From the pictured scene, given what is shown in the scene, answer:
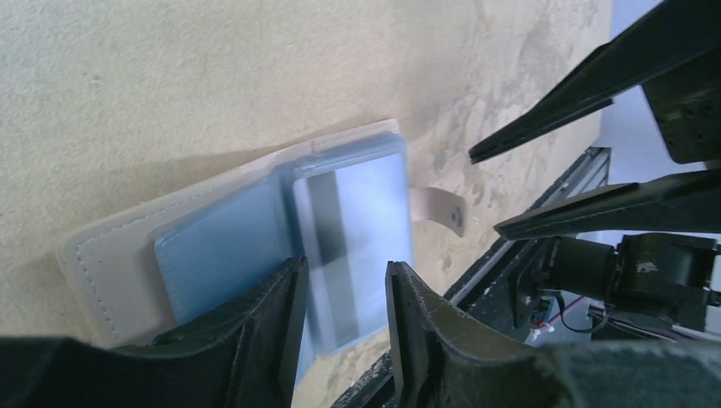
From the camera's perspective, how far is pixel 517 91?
1.040ft

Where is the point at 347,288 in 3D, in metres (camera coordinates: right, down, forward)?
(-0.008, 0.038, 0.170)

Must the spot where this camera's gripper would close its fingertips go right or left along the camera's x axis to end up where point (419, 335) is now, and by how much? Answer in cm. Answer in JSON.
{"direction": "right", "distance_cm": 1.8}

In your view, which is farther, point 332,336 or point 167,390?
point 332,336

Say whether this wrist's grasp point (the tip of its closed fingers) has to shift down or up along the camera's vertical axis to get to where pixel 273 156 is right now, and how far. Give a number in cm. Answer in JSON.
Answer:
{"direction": "up", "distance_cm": 4.5}

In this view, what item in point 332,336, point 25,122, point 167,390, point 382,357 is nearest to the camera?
point 167,390

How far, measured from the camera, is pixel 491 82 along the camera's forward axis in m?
0.280

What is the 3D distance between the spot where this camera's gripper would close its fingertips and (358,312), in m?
0.040

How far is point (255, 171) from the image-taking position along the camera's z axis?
147 millimetres

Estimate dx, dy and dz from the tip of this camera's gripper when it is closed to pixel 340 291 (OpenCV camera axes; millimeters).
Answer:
(-4, 15, 20)

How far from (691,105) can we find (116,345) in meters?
0.223

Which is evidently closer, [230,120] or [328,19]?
[230,120]

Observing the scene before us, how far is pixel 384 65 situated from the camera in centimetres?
19.2

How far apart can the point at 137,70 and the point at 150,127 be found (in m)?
0.017

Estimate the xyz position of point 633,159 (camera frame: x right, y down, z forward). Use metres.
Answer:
(0.441, -0.076, 0.596)

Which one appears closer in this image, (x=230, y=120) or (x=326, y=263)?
(x=230, y=120)

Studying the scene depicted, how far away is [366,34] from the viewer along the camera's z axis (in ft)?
0.586

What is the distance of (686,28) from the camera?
0.102m

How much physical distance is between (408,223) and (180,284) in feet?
0.347

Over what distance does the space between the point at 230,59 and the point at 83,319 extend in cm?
9.8

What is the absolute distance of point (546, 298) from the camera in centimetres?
43.3

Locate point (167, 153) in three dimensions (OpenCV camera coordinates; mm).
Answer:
(-66, -18, 122)

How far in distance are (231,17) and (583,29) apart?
44.5 centimetres

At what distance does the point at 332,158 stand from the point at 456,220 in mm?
81

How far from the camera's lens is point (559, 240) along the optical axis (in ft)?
1.366

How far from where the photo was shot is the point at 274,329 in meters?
0.094

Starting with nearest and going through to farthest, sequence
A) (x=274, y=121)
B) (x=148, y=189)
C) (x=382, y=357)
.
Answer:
(x=148, y=189) < (x=274, y=121) < (x=382, y=357)
